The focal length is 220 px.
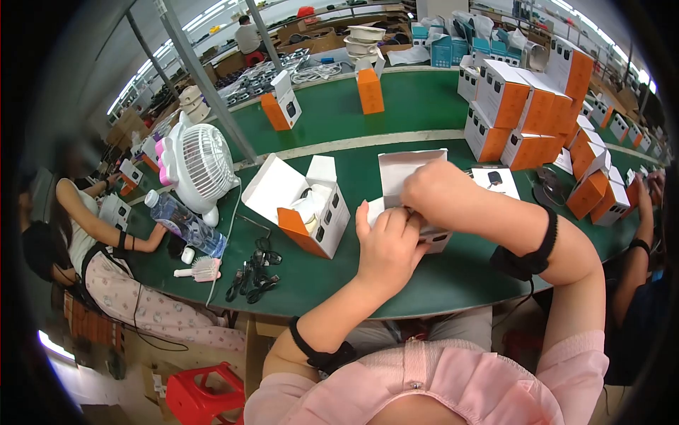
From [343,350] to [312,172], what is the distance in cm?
30.3

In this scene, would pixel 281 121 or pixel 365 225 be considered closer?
pixel 365 225

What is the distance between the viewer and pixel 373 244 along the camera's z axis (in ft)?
0.851

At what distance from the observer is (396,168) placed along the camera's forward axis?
0.934 ft

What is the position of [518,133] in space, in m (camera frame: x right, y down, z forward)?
(0.358, -0.171, 0.331)

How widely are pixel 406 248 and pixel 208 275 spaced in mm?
447

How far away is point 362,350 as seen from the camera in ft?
1.508

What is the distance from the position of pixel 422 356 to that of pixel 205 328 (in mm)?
827

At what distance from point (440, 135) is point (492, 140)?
0.153 m

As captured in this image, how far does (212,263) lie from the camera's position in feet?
1.406

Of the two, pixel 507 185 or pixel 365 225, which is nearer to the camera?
pixel 365 225

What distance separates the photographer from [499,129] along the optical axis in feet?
1.133

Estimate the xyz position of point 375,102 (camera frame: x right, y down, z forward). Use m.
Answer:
(0.076, -0.321, 0.562)

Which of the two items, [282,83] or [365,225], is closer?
[365,225]

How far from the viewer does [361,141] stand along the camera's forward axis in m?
0.538

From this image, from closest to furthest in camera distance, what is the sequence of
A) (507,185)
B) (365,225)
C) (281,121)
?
(365,225) → (507,185) → (281,121)

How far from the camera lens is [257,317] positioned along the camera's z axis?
750 millimetres

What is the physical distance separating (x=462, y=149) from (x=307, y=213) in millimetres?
583

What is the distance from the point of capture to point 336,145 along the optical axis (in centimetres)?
54.4

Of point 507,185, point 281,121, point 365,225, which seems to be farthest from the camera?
point 281,121

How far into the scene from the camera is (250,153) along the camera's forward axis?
53.8 centimetres

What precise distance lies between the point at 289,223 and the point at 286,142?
18.99 inches

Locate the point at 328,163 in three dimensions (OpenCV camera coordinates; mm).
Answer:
(-33, -83, 344)
